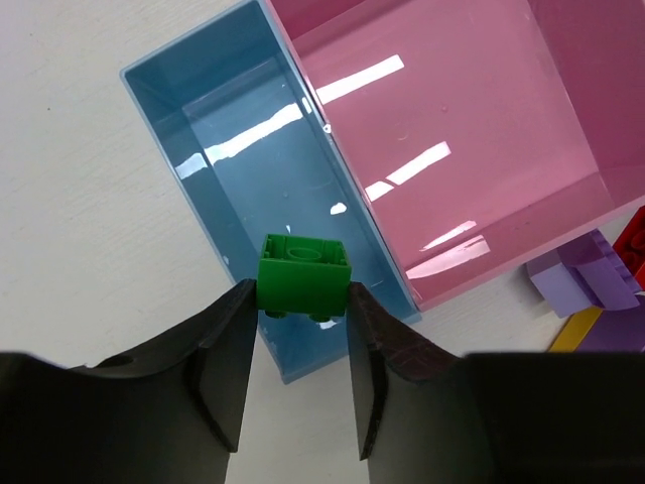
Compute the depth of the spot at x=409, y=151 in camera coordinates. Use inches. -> 9.8 in
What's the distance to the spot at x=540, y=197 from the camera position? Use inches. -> 9.8 in
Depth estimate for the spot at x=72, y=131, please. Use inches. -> 10.1 in
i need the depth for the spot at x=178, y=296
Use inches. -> 10.5 in
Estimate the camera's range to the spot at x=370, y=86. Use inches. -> 9.6 in
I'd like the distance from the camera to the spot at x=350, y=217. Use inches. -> 10.0 in
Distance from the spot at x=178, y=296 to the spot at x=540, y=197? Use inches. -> 9.6 in
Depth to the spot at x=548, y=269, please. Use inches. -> 8.8 in
